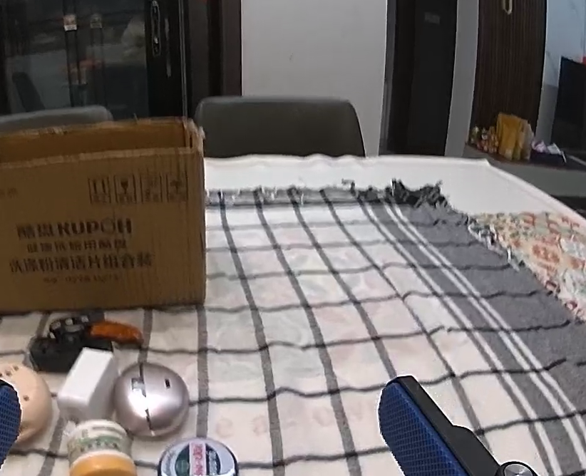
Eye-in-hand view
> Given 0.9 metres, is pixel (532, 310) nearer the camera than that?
Yes
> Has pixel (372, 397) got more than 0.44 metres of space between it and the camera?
No
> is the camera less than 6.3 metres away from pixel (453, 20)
Yes
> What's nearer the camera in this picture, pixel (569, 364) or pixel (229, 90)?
Pixel (569, 364)
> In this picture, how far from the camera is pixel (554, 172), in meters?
2.600 metres
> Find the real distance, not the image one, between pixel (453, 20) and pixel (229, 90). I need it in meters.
2.108 metres
